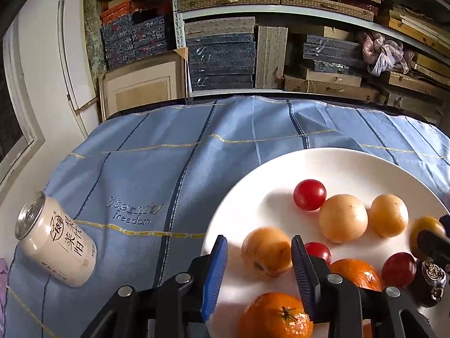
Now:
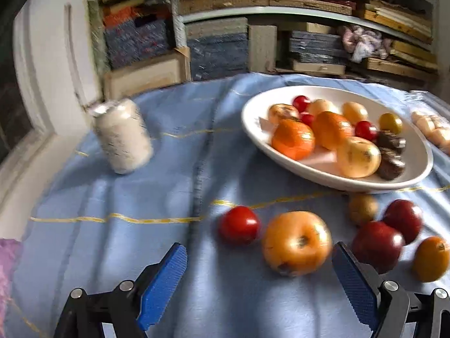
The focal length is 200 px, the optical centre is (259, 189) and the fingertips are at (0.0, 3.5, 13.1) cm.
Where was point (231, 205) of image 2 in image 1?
out of view
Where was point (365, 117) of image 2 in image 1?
[405, 223]
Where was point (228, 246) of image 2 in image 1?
out of view
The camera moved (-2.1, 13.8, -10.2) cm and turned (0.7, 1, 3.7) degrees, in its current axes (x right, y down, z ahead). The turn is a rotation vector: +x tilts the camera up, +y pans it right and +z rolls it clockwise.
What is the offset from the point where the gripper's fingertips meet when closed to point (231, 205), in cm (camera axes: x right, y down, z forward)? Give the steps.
In image 1: out of view, so can't triangulate
Depth ≈ 17.6 cm
Right of the camera = (x - centre x) · depth / focal length = (231 - 259) · 17.6 / 200 = -2.5 cm
Down from the camera = (y - centre y) · depth / focal length = (205 - 189) · 17.6 / 200 = 1.4 cm
Offset = (right, down, depth) - fingertips = (-2.5, 1.4, 17.6) - (0.0, 3.5, 13.1) = (-2.5, -2.1, 4.5) cm
Between the fingers? no
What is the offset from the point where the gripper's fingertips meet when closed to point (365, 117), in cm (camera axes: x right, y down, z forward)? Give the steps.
In image 1: (405, 223)
Lens distortion: too large to triangulate
Depth ≈ 26.3 cm
Right of the camera ≈ 16.3 cm
Down from the camera ≈ -11.1 cm
Offset = (right, down, depth) - fingertips = (16.3, -11.1, 26.3) - (0.0, 3.5, 13.1) = (16.3, -14.6, 13.2) cm
Between the fingers? no
